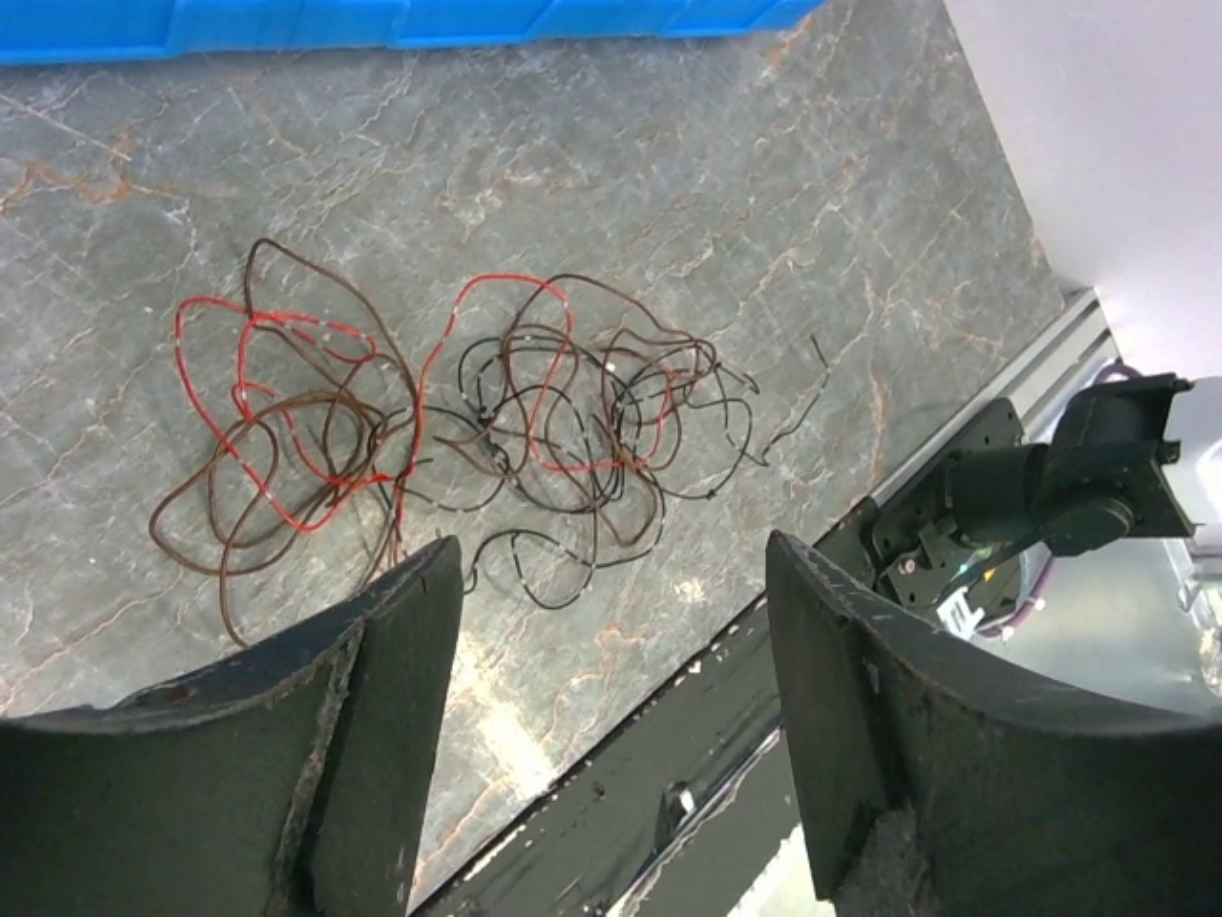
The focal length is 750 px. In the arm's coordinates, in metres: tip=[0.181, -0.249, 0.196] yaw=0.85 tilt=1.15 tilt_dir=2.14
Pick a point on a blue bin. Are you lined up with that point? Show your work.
Blue bin: pixel (298, 27)
Spot straight below the gripper: (373, 586)
Error right in the picture ≈ -0.052 m
Error up in the picture ≈ 0.205 m
Picture right, in the arm's axes = (cos(yaw), sin(yaw)) = (cos(0.85), sin(0.85)) = (0.660, 0.751)
Picture up, in the arm's axes = (-sin(yaw), cos(yaw)) = (-0.751, 0.660)
Move = error right * picture right + error up * picture up = -0.052 * (0.660, 0.751) + 0.205 * (-0.751, 0.660) = (-0.188, 0.096) m
New position = tip + move = (0.181, -0.249) + (-0.188, 0.096) = (-0.007, -0.153) m
Distance to move = sqrt((-0.188)^2 + 0.096^2) = 0.211 m
Lined up (within 0.02 m)? 0.211 >= 0.02, so no
